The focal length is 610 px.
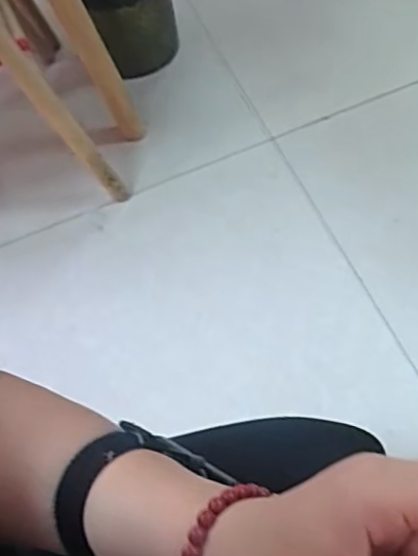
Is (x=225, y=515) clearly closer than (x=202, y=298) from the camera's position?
Yes

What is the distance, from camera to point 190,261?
1156mm

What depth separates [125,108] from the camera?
1309 millimetres

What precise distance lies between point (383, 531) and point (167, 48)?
135.5cm

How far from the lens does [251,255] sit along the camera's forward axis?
44.83 inches

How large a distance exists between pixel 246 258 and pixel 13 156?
581mm

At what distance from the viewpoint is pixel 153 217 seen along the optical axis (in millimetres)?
1230

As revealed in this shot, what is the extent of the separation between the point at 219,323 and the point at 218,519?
795mm

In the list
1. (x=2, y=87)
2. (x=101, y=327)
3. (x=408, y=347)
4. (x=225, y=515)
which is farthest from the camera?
(x=2, y=87)

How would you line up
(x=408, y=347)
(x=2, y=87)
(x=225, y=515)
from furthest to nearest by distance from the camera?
(x=2, y=87), (x=408, y=347), (x=225, y=515)

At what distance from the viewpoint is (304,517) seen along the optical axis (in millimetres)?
226

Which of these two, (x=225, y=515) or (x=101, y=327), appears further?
(x=101, y=327)

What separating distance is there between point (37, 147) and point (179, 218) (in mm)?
385

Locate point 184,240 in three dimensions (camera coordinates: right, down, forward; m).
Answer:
(-0.035, -0.063, 1.189)

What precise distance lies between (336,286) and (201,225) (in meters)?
0.296

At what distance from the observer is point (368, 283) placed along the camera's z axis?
1033 millimetres

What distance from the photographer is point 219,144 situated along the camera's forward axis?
1.309 metres

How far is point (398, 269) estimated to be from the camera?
1.034 metres

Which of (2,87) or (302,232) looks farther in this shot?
(2,87)

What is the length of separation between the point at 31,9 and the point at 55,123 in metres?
0.453

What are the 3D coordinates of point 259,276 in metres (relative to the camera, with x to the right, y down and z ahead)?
(0.096, 0.002, 1.103)

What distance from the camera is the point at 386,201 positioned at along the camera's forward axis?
1143 millimetres

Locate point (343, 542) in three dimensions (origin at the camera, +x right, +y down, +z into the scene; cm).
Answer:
(5.0, 9.8, 21.1)
